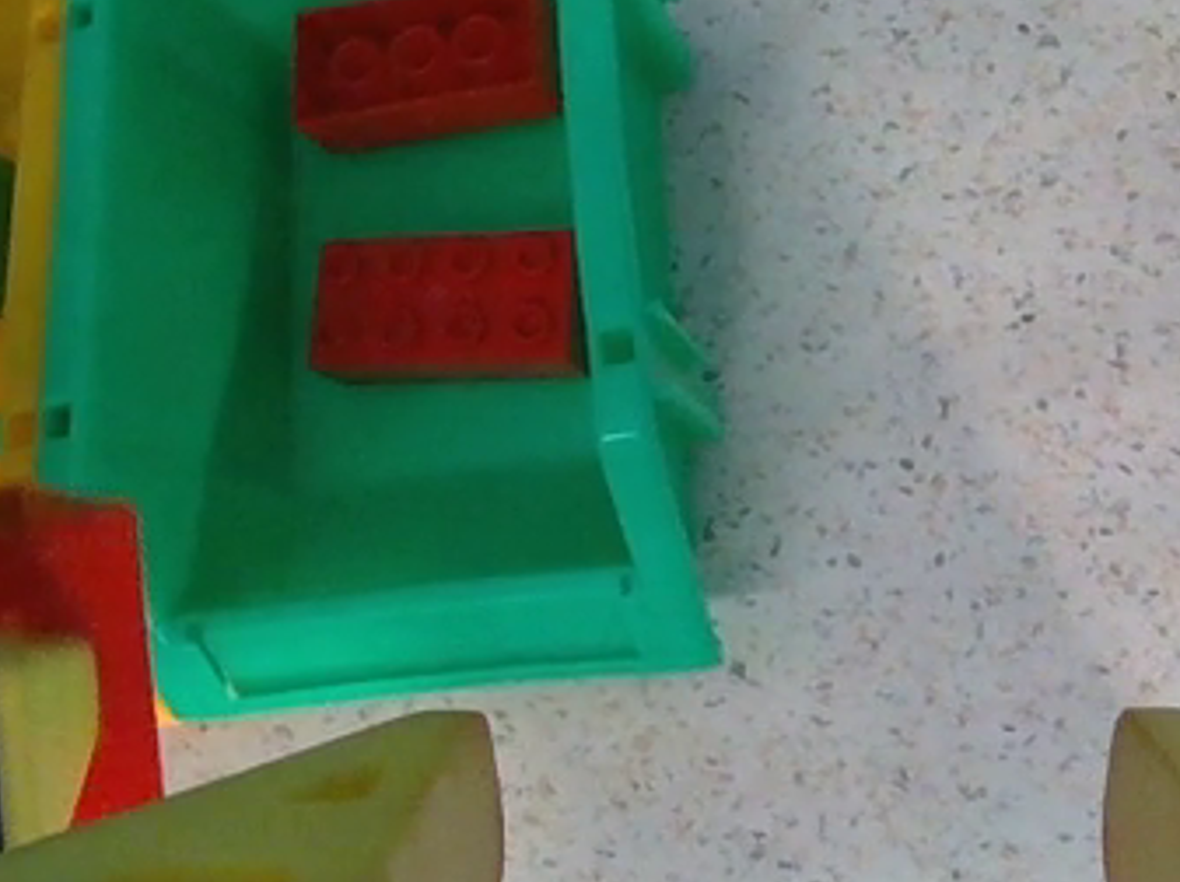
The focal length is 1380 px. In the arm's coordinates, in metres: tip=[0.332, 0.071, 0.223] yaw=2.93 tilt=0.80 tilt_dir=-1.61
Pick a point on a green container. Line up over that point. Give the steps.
Green container: pixel (180, 474)
Spot straight below the gripper: (982, 752)
Error right in the picture ≈ -0.163 m
Error up in the picture ≈ 0.057 m
Picture right, in the arm's axes = (cos(yaw), sin(yaw)) = (cos(2.93), sin(2.93)) = (-0.978, 0.210)
Picture up, in the arm's axes = (-sin(yaw), cos(yaw)) = (-0.210, -0.978)
Move = error right * picture right + error up * picture up = -0.163 * (-0.978, 0.210) + 0.057 * (-0.210, -0.978) = (0.147, -0.090) m
New position = tip + move = (0.332, 0.071) + (0.147, -0.090) = (0.479, -0.019) m
Length of the move = sqrt(0.147^2 + (-0.090)^2) = 0.172 m
Lined up to begin with (within 0.02 m)? 0.172 >= 0.02, so no
